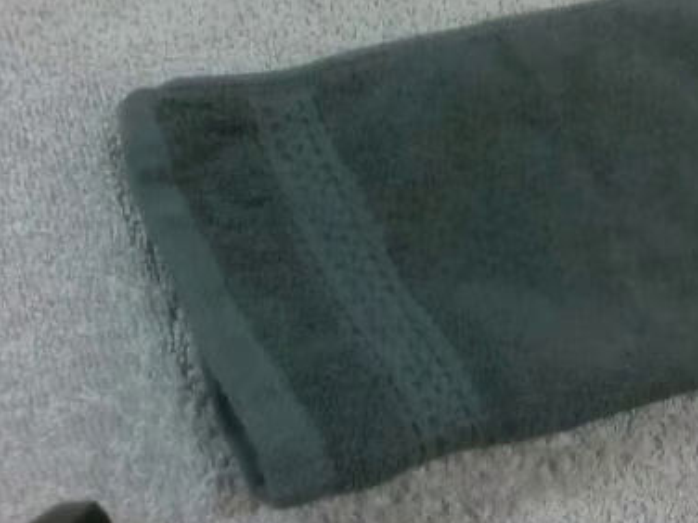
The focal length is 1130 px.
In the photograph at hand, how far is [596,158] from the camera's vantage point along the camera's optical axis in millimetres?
369

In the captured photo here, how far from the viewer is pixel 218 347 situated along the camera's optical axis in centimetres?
30.4

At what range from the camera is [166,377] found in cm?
30.0

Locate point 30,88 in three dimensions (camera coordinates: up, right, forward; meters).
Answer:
(0.047, -0.086, 0.322)

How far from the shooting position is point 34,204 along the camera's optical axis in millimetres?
309

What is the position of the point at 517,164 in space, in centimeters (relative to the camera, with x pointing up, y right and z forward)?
(3.1, 5.3, 35.8)

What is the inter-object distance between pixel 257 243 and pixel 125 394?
0.182ft

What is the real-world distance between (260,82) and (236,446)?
0.366ft

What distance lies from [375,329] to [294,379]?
0.029 m

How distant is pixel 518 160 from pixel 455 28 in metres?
0.050

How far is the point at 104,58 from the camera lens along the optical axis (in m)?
0.332

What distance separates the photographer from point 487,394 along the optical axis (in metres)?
0.321

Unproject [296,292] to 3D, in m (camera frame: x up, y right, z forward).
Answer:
(-0.009, -0.015, 0.318)

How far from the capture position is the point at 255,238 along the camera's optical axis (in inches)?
12.65

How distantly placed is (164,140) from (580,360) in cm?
13.7

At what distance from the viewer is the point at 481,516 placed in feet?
1.008

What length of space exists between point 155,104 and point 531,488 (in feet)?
0.500

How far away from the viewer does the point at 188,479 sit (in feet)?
0.954
